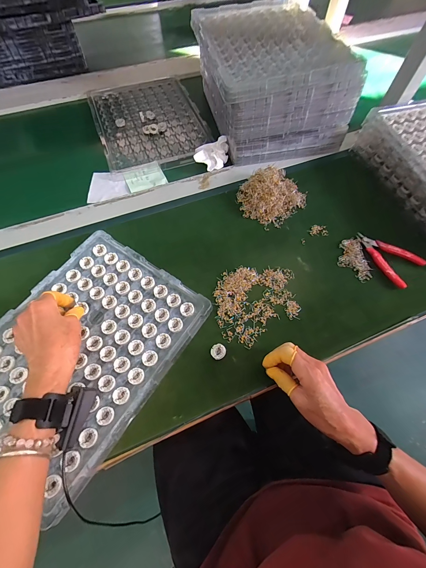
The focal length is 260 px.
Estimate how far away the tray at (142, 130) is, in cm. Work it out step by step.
Opposite edges: (98, 136), (200, 115)
True size ≈ 26.4 cm
Apparent size = √((200 - 98)² + (136 - 115)²) = 104 px
Depth = focal length × true size / apparent size = 260 × 26.4 / 104 = 66.0 cm
